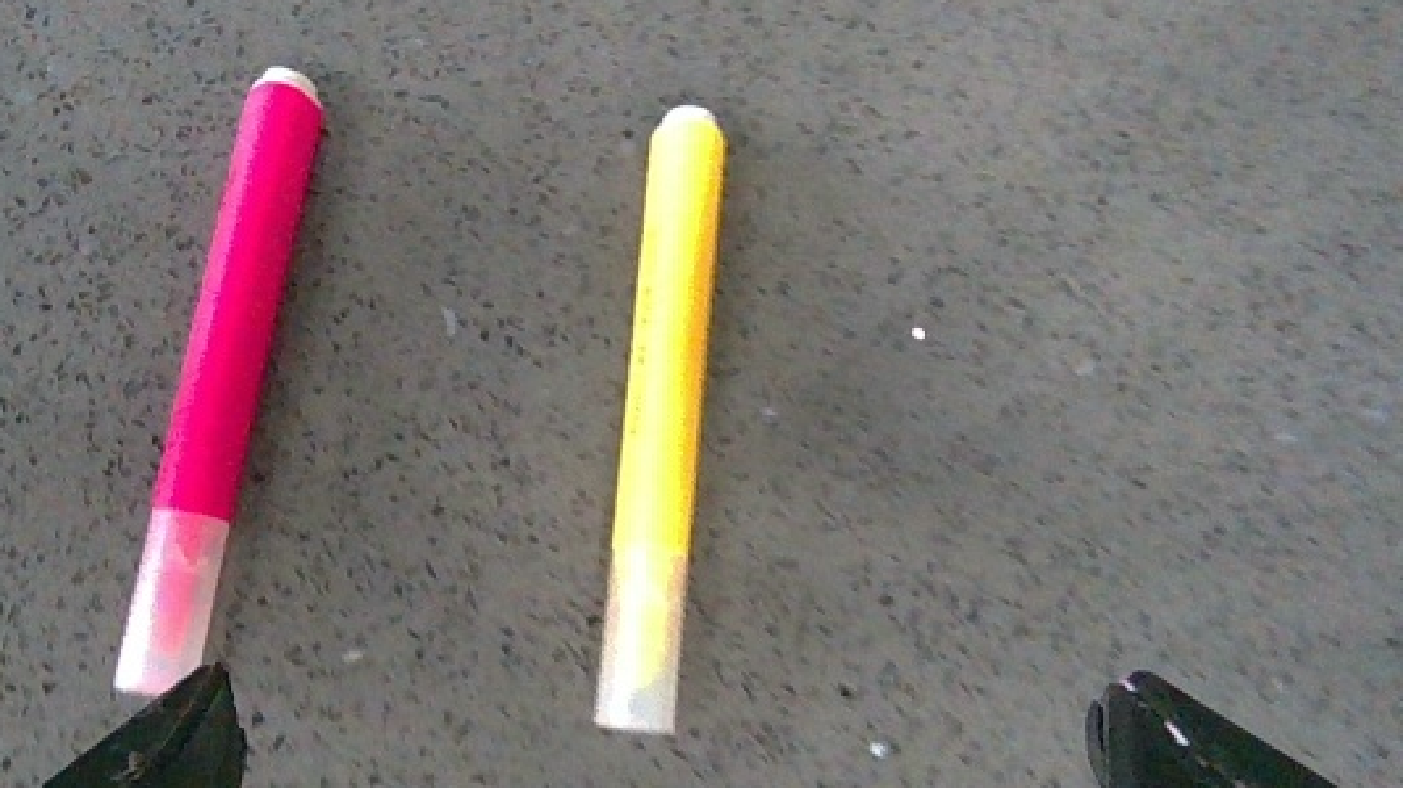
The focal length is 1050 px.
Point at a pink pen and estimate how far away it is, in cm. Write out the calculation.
Location: (198, 487)
Edge pixels: (182, 375), (259, 392)
Apparent span = sqrt((259 - 182)^2 + (392 - 375)^2) = 79 px
True span ≈ 1.5 cm
Depth = focal length * true span / apparent span = 1050 * 1.5 / 79 = 19.9 cm
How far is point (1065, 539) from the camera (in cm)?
21.2
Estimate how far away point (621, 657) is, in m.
0.199
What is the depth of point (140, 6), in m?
0.231
